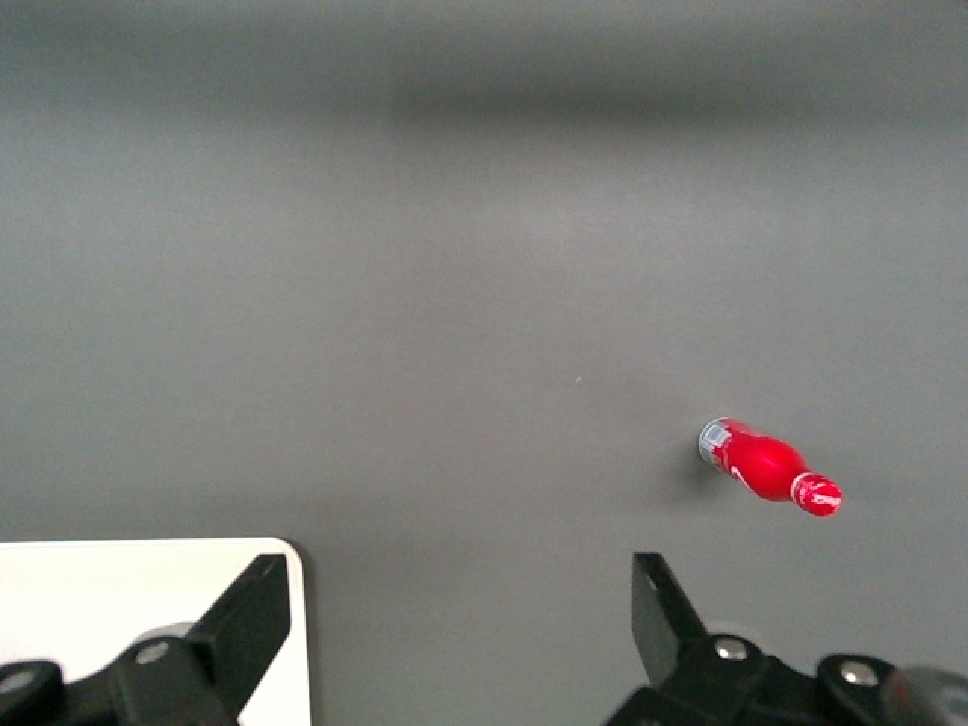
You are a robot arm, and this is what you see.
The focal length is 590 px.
Does the bottle lie on the left-hand or right-hand side of the gripper? -> right
How far must the end effector move forward until its tips are level with the bottle? Use inches. -> about 12.7 inches
